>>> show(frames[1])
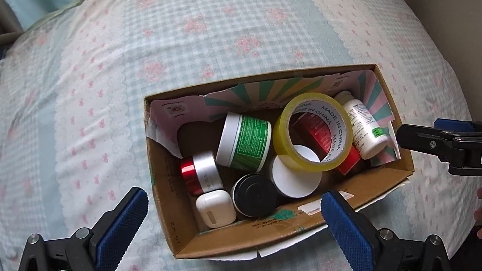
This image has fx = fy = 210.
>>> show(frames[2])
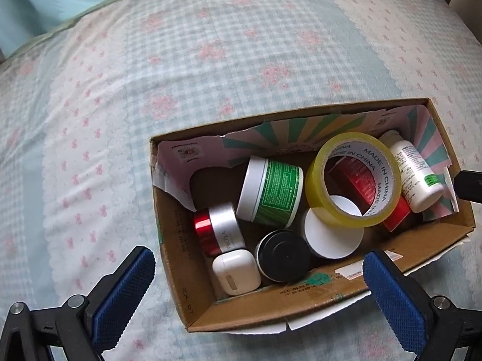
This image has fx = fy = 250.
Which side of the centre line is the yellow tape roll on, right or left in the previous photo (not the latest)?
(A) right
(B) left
(A) right
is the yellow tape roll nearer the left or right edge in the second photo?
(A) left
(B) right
(B) right
